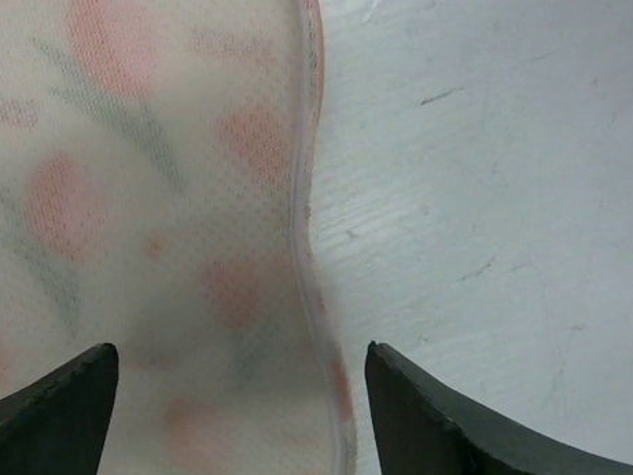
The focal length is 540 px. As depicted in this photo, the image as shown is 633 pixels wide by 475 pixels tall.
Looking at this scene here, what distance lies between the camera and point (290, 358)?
17.0 centimetres

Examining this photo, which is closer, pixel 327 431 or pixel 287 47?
pixel 287 47

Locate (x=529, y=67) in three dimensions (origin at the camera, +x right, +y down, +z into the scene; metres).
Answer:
(0.064, -0.051, 0.169)

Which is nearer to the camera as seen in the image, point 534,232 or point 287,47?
point 287,47

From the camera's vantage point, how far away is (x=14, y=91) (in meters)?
0.135

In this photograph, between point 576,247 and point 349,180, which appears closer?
point 349,180

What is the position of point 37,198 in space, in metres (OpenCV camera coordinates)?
(-0.077, -0.011, 0.142)

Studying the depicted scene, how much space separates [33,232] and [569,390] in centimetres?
19.0

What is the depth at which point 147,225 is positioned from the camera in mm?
151

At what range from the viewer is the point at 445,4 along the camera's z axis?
6.21 inches

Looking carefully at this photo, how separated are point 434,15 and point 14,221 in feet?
0.431

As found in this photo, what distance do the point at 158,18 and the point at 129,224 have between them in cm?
5.6

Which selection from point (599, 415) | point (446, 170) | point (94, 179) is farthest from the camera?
point (599, 415)

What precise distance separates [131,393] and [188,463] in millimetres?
32

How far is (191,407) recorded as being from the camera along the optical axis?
0.166m

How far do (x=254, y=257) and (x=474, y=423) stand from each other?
0.281 ft

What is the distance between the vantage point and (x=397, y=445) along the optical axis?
11.9 cm

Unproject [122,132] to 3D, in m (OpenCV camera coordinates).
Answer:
(-0.053, -0.029, 0.144)

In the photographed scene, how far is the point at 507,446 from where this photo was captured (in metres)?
0.082

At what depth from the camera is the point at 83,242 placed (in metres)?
0.148

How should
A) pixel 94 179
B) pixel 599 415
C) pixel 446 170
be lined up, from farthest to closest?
pixel 599 415 > pixel 446 170 > pixel 94 179

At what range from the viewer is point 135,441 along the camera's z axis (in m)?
0.164

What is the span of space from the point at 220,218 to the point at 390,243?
0.176ft
